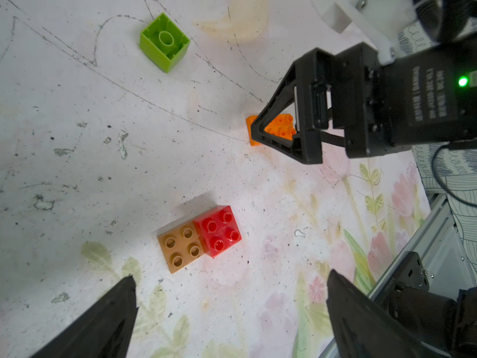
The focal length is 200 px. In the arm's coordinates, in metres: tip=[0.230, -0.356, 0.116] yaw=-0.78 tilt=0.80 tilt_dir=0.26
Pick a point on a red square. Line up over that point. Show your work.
Red square: at (216, 225)
Going straight down, the gripper lands at: (184, 255)
Gap right in the picture ≈ 0.020 m
Gap up in the picture ≈ 0.024 m
Picture right, in the arm's axes = (cos(yaw), sin(yaw)) = (cos(-0.78), sin(-0.78)) = (0.711, -0.703)
Picture up, in the arm's axes = (-sin(yaw), cos(yaw)) = (0.703, 0.711)
Move = gap right × picture right + gap up × picture up = 0.020 × (0.711, -0.703) + 0.024 × (0.703, 0.711) = (0.031, 0.003) m
Goal = tip + move = (0.230, -0.356) + (0.031, 0.003) = (0.261, -0.353) m
Distance to move = √(0.031² + 0.003²) = 0.031 m
Already lined up (within 0.02 m)? 0.031 ≥ 0.02, so no
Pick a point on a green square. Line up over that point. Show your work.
Green square: at (164, 44)
Going straight down, the gripper lands at: (184, 255)
Gap right in the picture ≈ -0.029 m
Gap up in the picture ≈ 0.172 m
Picture right, in the arm's axes = (cos(yaw), sin(yaw)) = (cos(-0.78), sin(-0.78)) = (0.711, -0.703)
Picture up, in the arm's axes = (-sin(yaw), cos(yaw)) = (0.703, 0.711)
Move = gap right × picture right + gap up × picture up = -0.029 × (0.711, -0.703) + 0.172 × (0.703, 0.711) = (0.100, 0.143) m
Goal = tip + move = (0.230, -0.356) + (0.100, 0.143) = (0.330, -0.213) m
Distance to move = √(0.100² + 0.143²) = 0.174 m
Already lined up (within 0.02 m)? 0.174 ≥ 0.02, so no
